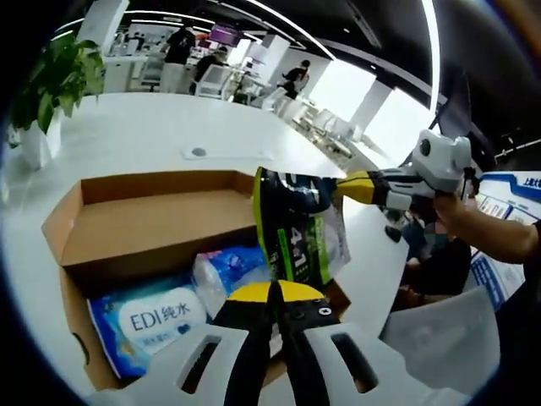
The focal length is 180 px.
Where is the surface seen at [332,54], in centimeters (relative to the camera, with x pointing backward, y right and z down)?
(-394.0, 174.2, -459.4)

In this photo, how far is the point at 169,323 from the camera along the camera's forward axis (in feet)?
0.435

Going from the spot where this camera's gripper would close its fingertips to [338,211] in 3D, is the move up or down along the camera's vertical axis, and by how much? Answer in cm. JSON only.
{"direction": "up", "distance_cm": 4.0}

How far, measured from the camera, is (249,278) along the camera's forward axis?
172mm

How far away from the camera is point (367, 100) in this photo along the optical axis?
153.43 inches

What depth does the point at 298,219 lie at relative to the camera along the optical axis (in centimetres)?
15.5

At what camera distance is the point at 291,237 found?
14.4cm

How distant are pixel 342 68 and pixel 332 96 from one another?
106.9cm

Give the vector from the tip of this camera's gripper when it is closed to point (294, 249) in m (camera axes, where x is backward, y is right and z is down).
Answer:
(-0.020, 0.017, -0.011)

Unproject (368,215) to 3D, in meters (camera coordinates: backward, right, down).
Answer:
(-0.634, 0.361, 0.050)

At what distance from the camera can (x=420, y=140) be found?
0.556 ft

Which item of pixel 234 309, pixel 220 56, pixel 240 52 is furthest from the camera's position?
pixel 240 52

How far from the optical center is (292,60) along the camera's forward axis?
4.921 metres

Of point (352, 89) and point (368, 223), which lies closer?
point (368, 223)

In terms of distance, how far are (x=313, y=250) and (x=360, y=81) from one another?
18.427 ft

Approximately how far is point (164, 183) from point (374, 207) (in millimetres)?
789

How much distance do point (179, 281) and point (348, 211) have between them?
0.536 meters

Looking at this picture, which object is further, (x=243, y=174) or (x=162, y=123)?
(x=162, y=123)

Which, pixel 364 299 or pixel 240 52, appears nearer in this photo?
pixel 364 299

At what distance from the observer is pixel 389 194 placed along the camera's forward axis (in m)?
0.180

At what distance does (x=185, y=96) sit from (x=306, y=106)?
13.510 ft

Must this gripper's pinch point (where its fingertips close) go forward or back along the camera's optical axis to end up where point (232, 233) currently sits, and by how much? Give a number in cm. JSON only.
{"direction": "forward", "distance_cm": 7.3}

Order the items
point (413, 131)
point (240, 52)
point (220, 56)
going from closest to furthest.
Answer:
point (220, 56) → point (413, 131) → point (240, 52)

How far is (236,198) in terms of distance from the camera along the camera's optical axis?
301mm

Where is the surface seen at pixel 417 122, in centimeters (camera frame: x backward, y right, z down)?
(-315.5, 357.7, -204.1)

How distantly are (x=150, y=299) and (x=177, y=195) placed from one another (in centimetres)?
17.8

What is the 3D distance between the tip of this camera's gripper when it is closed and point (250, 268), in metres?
0.066
